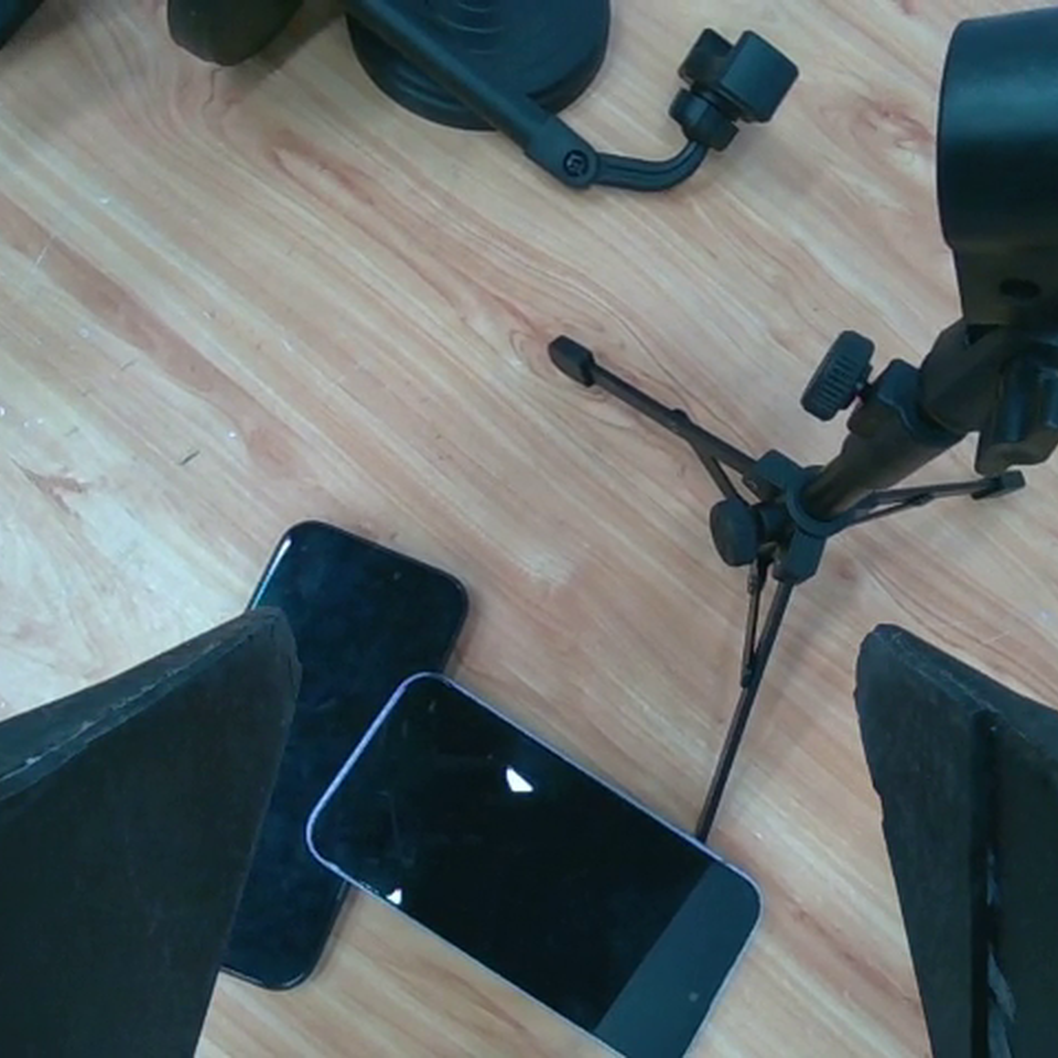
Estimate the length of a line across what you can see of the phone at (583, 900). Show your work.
True size ≈ 14.6 cm
Opposite edges: (354, 752), (721, 989)
Apparent size = √((721 - 354)² + (989 - 752)²) = 437 px
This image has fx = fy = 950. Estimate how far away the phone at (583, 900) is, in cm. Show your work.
Depth = focal length × true size / apparent size = 950 × 14.6 / 437 = 31.7 cm
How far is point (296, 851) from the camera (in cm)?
31.1
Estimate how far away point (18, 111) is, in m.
0.374
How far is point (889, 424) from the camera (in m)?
0.219
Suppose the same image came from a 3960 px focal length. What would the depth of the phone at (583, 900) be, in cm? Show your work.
Depth = focal length × true size / apparent size = 3960 × 14.6 / 437 = 132.3 cm
